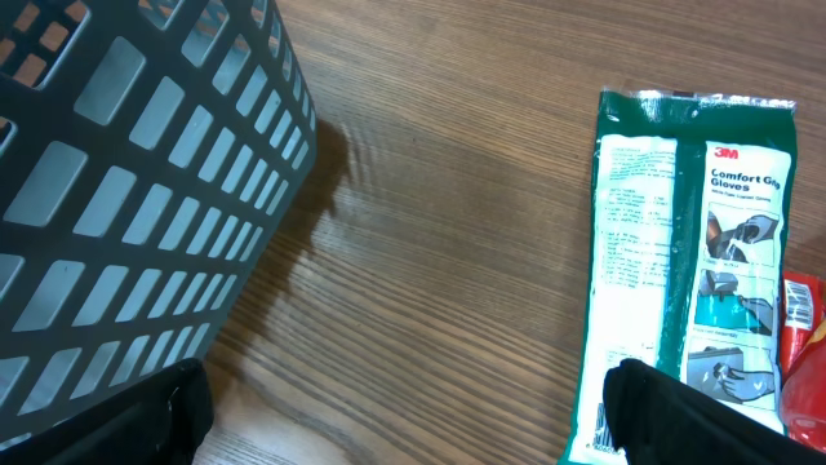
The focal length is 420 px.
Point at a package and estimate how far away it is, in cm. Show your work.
Location: (695, 153)
Opposite edges: (590, 276), (778, 286)
Span in pixels = sqrt((778 - 590)**2 + (286 - 276)**2) = 188 px
Real span ~ 12.5 cm
Depth = focal length * real span / span in pixels = 420 * 12.5 / 188 = 27.9 cm
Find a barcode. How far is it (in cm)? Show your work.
Location: (798, 296)
Opposite edges: (798, 283), (799, 327)
Span in pixels = sqrt((799 - 798)**2 + (327 - 283)**2) = 44 px
Real span ~ 3.0 cm
Depth = focal length * real span / span in pixels = 420 * 3.0 / 44 = 28.6 cm
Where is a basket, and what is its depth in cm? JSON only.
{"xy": [159, 111], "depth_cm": 15.2}
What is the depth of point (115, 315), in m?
0.179
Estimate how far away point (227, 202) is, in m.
0.225
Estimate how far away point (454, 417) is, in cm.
30.1
